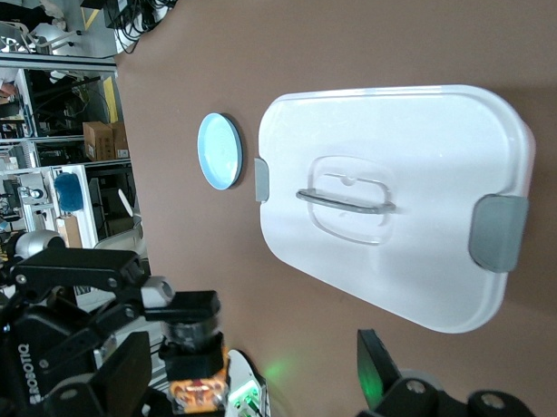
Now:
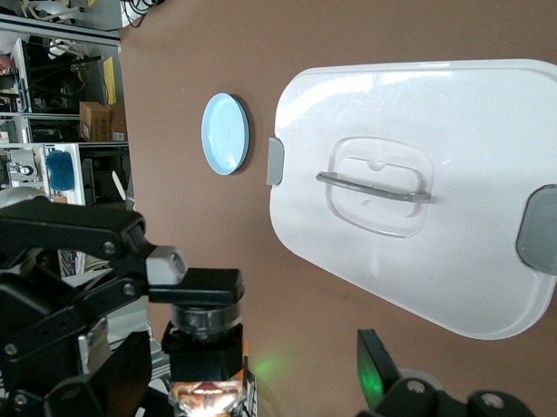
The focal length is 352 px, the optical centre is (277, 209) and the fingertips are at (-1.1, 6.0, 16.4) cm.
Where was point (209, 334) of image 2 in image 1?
[194, 343]
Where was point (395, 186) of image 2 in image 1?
[365, 199]
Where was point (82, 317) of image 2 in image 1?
[95, 336]
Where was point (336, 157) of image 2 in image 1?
[314, 174]
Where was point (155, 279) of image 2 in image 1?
[149, 303]
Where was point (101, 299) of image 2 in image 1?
[109, 321]
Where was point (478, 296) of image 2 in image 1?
[443, 295]
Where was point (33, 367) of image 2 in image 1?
[61, 376]
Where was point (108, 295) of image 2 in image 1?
[114, 317]
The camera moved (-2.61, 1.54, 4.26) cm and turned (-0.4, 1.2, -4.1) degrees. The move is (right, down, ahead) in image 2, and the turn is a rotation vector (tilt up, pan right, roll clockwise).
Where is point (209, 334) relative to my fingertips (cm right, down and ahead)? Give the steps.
Match in image 1: (194, 343)
Lens distortion: small
Corrected for the turn = (194, 343) rotated by (0.4, -1.2, 4.1) degrees = (177, 334)
Disparity in x = 177 − 209 = -32 px
Pixels from centre = 177 − 277 = -100 px
Depth = (focal length × move right − pixels from centre × move ahead) / disparity = (352 × (-2.61) − (-100) × 4.26) / (-32) = (-918.72 − (-426)) / (-32) = -492.72 / (-32) = 15.4 cm
Right of the camera = (x − centre x) × depth / focal length = (209 − 277) × 15.4 / 352 = -3.0 cm
Down from the camera = (y − centre y) × depth / focal length = (334 − 209) × 15.4 / 352 = 5.5 cm
Offset = (right, down, depth) − fingertips = (-3.0, 5.5, 15.4) − (-1.1, 6.0, 16.4) = (-1.9, -0.5, -1.0) cm
Would closing now pinch that exact spot? yes
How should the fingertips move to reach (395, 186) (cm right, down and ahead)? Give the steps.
Match in image 1: (365, 199)
Lens distortion: small
Corrected for the turn = (365, 199) rotated by (0.4, -1.2, 4.1) degrees = (358, 203)
Disparity in x = 358 − 395 = -37 px
Pixels from centre = 358 − 277 = 81 px
Depth = (focal length × move right − pixels from centre × move ahead) / disparity = (352 × (-2.61) − 81 × 4.26) / (-37) = (-918.72 − 345.06) / (-37) = -1263.78 / (-37) = 34.2 cm
Right of the camera = (x − centre x) × depth / focal length = (395 − 277) × 34.2 / 352 = 11.5 cm
Down from the camera = (y − centre y) × depth / focal length = (186 − 209) × 34.2 / 352 = -2.2 cm
Offset = (right, down, depth) − fingertips = (11.5, -2.2, 34.2) − (-1.1, 6.0, 16.4) = (12.6, -8.2, 17.8) cm
Would closing now pinch that exact spot? no
